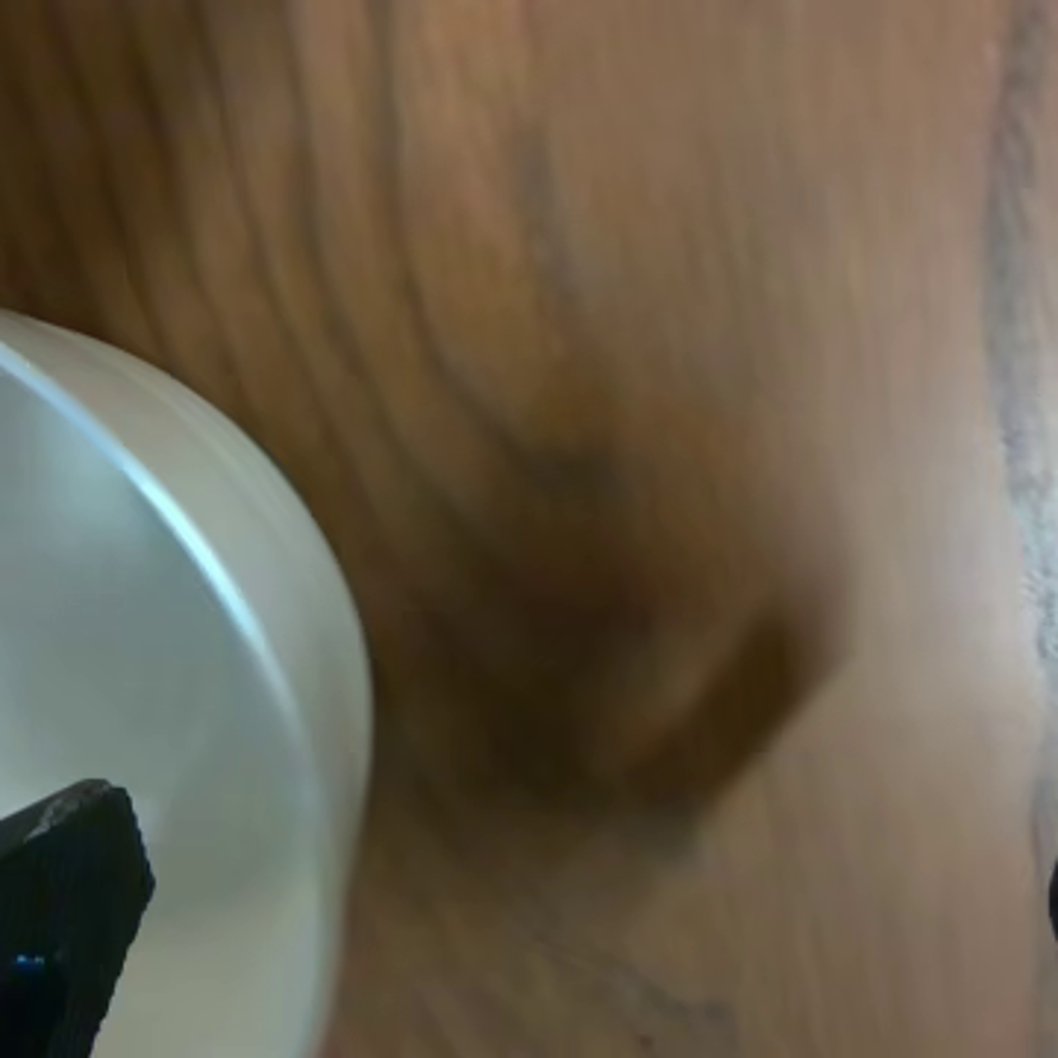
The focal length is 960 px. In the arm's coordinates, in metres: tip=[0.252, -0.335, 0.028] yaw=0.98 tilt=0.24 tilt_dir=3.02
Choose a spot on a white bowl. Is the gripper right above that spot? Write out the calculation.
White bowl: pixel (1, 601)
Spot straight below the gripper: (615, 718)
Offset right in the image ≈ -0.087 m
Offset up in the image ≈ 0.015 m
Image right, in the arm's axes = (cos(yaw), sin(yaw)) = (cos(0.98), sin(0.98)) = (0.557, 0.830)
Image up, in the arm's axes = (-sin(yaw), cos(yaw)) = (-0.830, 0.557)
Move = offset right × image right + offset up × image up = -0.087 × (0.557, 0.830) + 0.015 × (-0.830, 0.557) = (-0.061, -0.064) m
New position = tip + move = (0.252, -0.335) + (-0.061, -0.064) = (0.191, -0.399) m
Length of the move = √((-0.061)² + (-0.064)²) = 0.088 m
Lined up (within 0.02 m)? 0.088 ≥ 0.02, so no
